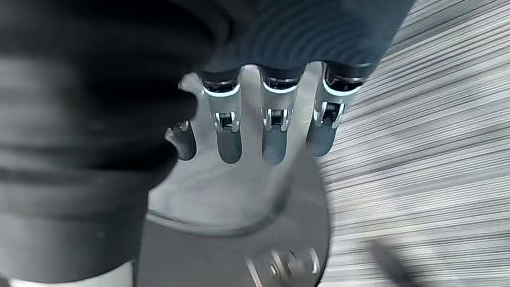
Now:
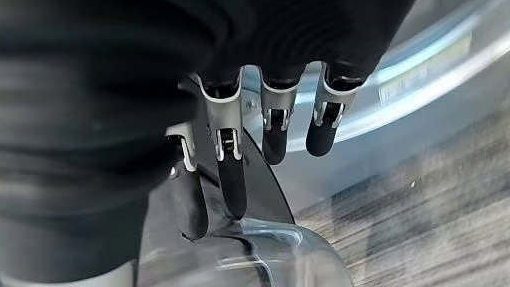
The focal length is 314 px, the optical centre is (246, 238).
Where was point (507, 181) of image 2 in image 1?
[441, 19]
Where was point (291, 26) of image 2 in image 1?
on the gripper
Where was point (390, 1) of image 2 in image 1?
on the gripper
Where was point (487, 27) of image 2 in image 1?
out of view
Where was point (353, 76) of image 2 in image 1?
on the gripper
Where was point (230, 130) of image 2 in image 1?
on the gripper
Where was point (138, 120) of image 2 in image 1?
on the gripper
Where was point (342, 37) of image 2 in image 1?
on the gripper
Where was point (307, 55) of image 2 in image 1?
on the gripper
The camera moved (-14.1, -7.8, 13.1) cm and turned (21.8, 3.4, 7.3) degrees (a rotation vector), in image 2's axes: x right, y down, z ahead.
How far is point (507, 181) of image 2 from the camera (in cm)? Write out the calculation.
In image 1: (441, 19)
Lens distortion: small
With the camera's turn undone = (441, 19) rotated by (-21.8, -3.4, -7.3) degrees = (370, 152)
Parallax in x = 370 - 507 = -137 px
Pixels from centre = 370 - 246 = 124 px
Depth = (focal length * move right - pixels from centre * move ahead) / parallax = (314 * (-14.1) - 124 * 13.1) / (-137) = (-4427.4 - 1624.4) / (-137) = -6051.8 / (-137) = 44.2 cm
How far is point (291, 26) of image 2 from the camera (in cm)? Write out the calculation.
In image 1: it moves with the camera, so can't triangulate
Estimated depth: about 5.9 cm
